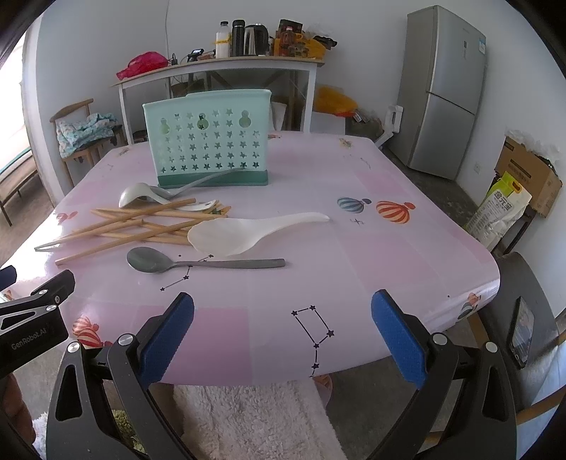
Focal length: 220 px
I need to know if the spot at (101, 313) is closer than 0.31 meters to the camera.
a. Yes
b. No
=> a
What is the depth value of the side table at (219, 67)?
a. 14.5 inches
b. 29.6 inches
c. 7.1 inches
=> b
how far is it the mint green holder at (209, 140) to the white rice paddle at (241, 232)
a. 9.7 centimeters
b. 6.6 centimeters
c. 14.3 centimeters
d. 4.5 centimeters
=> c
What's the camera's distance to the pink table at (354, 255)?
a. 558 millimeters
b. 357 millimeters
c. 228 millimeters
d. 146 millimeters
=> c
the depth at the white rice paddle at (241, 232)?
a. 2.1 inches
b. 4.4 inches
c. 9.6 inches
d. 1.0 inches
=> c
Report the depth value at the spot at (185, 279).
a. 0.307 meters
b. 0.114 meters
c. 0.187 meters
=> c
